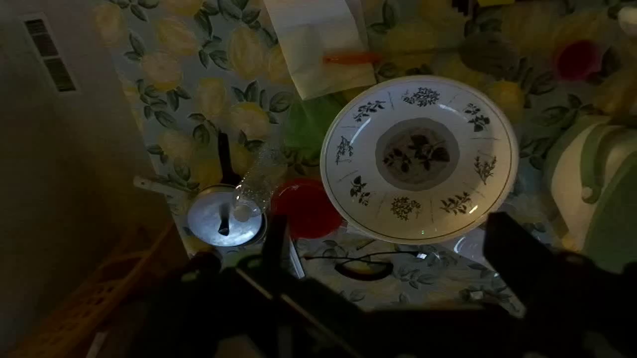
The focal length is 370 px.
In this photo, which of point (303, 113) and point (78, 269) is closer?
point (303, 113)

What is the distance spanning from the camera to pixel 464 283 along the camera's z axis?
852 mm

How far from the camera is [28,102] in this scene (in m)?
1.488

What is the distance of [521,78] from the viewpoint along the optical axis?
58.7 cm

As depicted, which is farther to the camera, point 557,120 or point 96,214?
point 96,214

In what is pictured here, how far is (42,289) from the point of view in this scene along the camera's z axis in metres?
1.598

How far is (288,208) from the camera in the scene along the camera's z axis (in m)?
0.769

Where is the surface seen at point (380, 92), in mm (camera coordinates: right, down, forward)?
(97, -145, 593)

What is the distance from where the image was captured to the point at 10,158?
56.79 inches

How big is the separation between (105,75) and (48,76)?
0.833 feet

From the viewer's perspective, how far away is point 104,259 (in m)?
1.797

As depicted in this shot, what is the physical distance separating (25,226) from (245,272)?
1.846 m

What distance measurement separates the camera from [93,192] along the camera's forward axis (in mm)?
1802

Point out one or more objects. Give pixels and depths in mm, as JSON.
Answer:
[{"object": "round patterned bowl", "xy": [417, 208], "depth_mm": 713}, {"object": "spatula", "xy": [351, 57], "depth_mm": 604}, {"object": "red bowl", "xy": [306, 208], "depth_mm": 766}, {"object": "green cloth-like sheet", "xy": [310, 122], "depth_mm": 693}, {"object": "pink cup", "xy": [577, 59], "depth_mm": 557}, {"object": "white napkin", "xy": [318, 29], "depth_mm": 595}]

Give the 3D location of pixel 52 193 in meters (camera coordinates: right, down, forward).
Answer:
(-1.184, 0.053, 1.606)

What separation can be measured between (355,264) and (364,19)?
0.544 metres

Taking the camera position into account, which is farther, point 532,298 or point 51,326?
point 51,326

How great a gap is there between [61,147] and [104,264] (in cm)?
56.1
